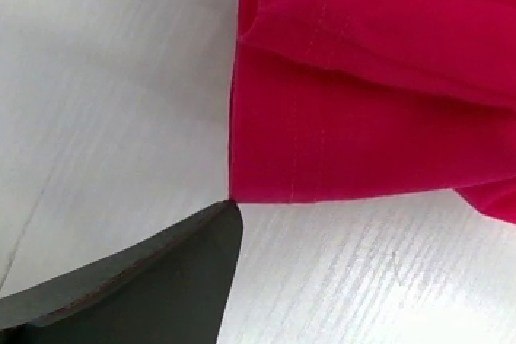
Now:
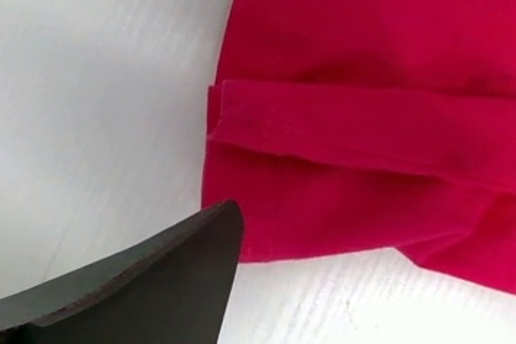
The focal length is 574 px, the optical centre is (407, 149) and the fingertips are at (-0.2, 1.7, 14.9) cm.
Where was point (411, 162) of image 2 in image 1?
[483, 87]
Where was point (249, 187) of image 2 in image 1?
[291, 106]
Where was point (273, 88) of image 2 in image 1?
out of view
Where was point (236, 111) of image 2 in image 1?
[276, 10]
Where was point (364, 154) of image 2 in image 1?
[429, 73]
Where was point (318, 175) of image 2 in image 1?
[374, 96]
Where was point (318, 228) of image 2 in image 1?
[372, 162]
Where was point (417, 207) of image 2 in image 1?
[487, 143]
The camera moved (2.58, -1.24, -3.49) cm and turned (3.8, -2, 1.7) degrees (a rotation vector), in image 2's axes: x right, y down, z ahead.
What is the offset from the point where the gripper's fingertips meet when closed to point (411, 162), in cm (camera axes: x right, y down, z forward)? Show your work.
Match in image 1: (483, 87)
Lens distortion: small
With the camera's turn undone = (483, 87) rotated by (-3.8, 2, -1.7) degrees = (502, 123)
Disparity in x = 502 - 411 = 91 px
Pixels from centre = 502 - 407 = 95 px
Depth = (focal length * move right - pixels from centre * move ahead) / disparity = (574 * 2.58 - 95 * (-3.49)) / 91 = (1480.92 - (-331.55)) / 91 = 1812.47 / 91 = 19.9 cm
Right of the camera = (x - centre x) * depth / focal length = (411 - 407) * 19.9 / 574 = 0.1 cm
Down from the camera = (y - centre y) * depth / focal length = (162 - 149) * 19.9 / 574 = 0.5 cm
Offset = (right, down, depth) - fingertips = (0.1, 0.5, 19.9) - (-0.2, 1.7, 14.9) = (0.3, -1.2, 5.0) cm
If I closed now, would that point be between the fingertips? no
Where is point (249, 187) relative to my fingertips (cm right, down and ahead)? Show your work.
Match in image 1: (291, 106)
Lens distortion: small
With the camera's turn undone = (291, 106) rotated by (-3.8, 2, -1.7) degrees = (311, 147)
Disparity in x = 311 - 249 = 62 px
Pixels from centre = 311 - 407 = -96 px
Depth = (focal length * move right - pixels from centre * move ahead) / disparity = (574 * 2.58 - (-96) * (-3.49)) / 62 = (1480.92 - 335.04) / 62 = 1145.88 / 62 = 18.5 cm
Right of the camera = (x - centre x) * depth / focal length = (249 - 407) * 18.5 / 574 = -5.1 cm
Down from the camera = (y - centre y) * depth / focal length = (187 - 149) * 18.5 / 574 = 1.2 cm
Offset = (right, down, depth) - fingertips = (-5.1, 1.2, 18.5) - (-0.2, 1.7, 14.9) = (-4.9, -0.5, 3.6) cm
If I closed now, would that point be between the fingertips? no
